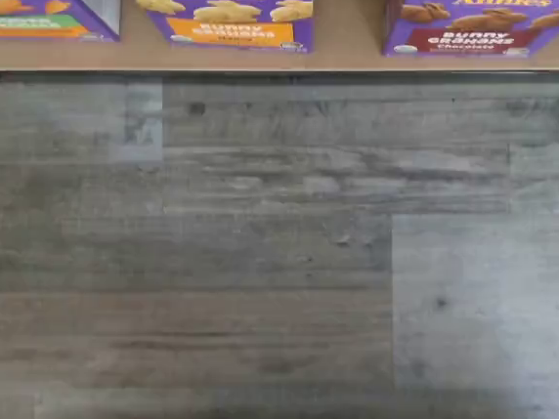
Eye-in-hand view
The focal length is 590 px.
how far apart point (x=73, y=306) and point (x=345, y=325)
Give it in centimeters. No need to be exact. Around 29 centimeters, point to point.
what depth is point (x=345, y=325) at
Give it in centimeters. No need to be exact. The depth is 63 centimeters.
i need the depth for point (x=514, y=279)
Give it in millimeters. It's roughly 622 millimeters from the lens.
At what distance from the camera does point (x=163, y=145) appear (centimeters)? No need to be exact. Around 65 centimeters.
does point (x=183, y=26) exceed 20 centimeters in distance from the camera yes
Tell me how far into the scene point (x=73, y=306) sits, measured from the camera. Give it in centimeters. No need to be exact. The depth is 65 centimeters.
